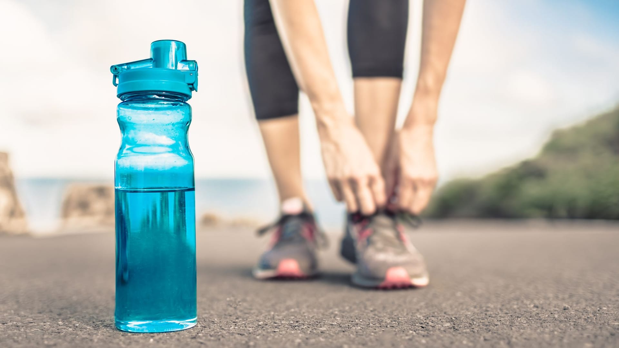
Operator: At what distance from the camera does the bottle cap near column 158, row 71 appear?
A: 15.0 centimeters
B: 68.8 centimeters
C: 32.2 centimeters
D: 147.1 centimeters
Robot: B: 68.8 centimeters
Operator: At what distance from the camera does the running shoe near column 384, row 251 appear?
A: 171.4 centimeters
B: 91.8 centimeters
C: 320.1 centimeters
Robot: B: 91.8 centimeters
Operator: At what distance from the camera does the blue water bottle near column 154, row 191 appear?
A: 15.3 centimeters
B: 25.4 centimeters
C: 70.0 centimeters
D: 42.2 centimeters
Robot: C: 70.0 centimeters
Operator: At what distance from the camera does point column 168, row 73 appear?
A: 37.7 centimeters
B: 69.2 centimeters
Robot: B: 69.2 centimeters
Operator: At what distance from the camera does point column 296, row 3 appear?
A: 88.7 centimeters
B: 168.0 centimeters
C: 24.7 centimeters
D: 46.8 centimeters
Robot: A: 88.7 centimeters
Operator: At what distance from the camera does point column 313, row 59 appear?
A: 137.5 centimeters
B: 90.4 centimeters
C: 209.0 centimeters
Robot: B: 90.4 centimeters
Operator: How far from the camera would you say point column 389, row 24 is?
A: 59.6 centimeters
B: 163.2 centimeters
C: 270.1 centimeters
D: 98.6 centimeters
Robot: D: 98.6 centimeters
